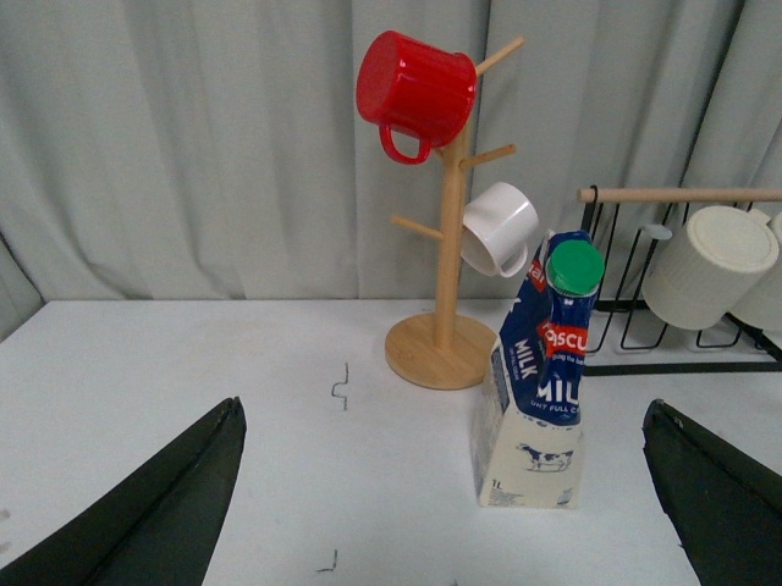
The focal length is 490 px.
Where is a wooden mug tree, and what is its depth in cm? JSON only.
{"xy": [438, 350], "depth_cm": 51.2}
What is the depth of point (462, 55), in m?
0.366
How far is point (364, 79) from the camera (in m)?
0.376
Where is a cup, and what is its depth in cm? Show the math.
Pixel: (413, 86)
Edge pixels: (392, 158), (430, 45)
Apparent size = sqrt((430 - 392)^2 + (158 - 45)^2) = 119 px
Physical size ≈ 8.3 cm
Depth = focal length * physical size / apparent size = 490 * 8.3 / 119 = 34.2 cm
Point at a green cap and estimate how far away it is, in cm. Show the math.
Pixel: (577, 267)
Edge pixels: (548, 267), (604, 267)
Apparent size = 604 - 548 = 56 px
Physical size ≈ 3.0 cm
Depth = focal length * physical size / apparent size = 490 * 3.0 / 56 = 26.2 cm
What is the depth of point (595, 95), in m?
0.472
